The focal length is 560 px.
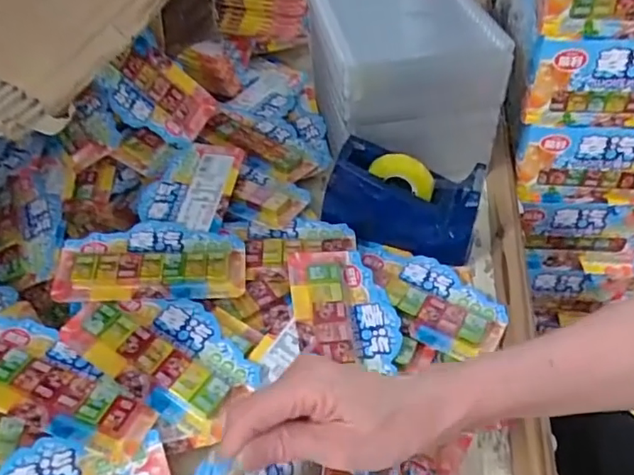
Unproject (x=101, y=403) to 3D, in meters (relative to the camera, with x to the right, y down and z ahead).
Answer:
(-0.143, 0.110, 0.371)

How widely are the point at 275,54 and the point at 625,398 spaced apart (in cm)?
56.8

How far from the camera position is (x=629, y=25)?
0.457m

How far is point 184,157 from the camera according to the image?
21.06 inches

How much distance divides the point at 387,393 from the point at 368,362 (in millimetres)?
128

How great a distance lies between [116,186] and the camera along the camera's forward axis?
22.33 inches

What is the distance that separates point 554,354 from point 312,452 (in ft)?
0.481

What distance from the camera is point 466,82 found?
1.608ft

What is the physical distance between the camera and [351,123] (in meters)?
0.492

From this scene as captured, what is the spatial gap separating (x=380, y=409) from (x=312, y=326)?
15.1cm

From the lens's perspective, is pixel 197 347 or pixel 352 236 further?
pixel 352 236

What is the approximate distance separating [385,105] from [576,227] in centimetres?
27.2

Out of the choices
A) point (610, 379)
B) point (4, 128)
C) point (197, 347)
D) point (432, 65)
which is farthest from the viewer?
point (432, 65)

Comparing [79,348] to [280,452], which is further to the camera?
[79,348]

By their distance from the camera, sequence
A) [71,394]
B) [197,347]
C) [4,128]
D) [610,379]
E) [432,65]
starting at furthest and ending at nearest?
[432,65] > [197,347] > [71,394] > [610,379] > [4,128]

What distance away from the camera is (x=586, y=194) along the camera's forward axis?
58.2cm

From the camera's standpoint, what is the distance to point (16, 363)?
0.382m

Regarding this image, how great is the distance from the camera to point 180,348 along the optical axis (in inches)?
16.06

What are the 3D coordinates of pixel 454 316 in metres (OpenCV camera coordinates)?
(0.109, 0.063, 0.444)

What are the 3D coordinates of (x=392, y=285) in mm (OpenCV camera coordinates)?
(63, 40, 469)

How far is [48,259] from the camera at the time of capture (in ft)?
1.634

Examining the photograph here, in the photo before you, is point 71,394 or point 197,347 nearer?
point 71,394

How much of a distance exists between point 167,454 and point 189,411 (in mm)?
33
